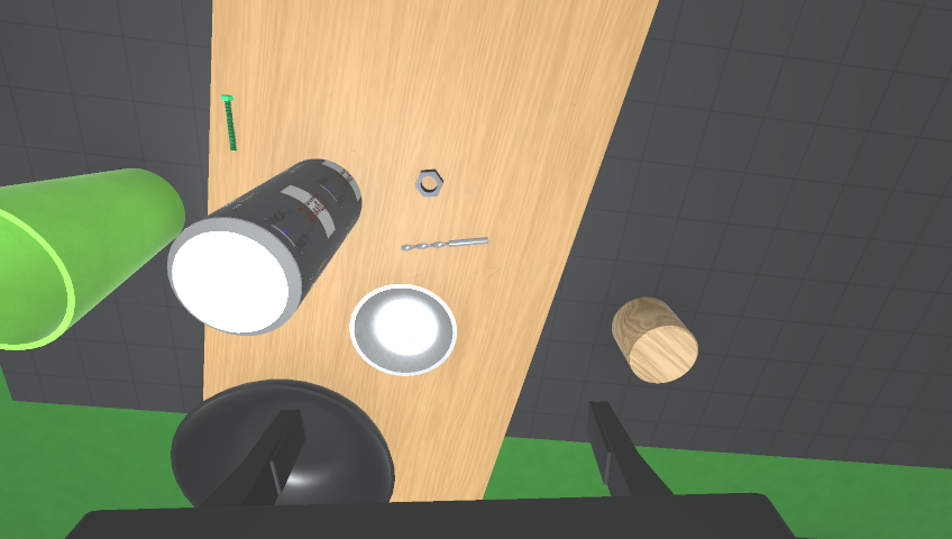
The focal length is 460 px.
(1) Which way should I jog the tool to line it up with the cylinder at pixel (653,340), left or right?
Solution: Right.
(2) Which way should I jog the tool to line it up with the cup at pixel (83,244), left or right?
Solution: Left.
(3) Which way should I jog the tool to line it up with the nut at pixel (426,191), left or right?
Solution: Left.
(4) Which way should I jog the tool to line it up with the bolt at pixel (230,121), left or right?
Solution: Left.
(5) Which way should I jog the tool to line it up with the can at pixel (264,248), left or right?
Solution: Left.
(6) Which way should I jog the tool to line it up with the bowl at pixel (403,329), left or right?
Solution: Left.
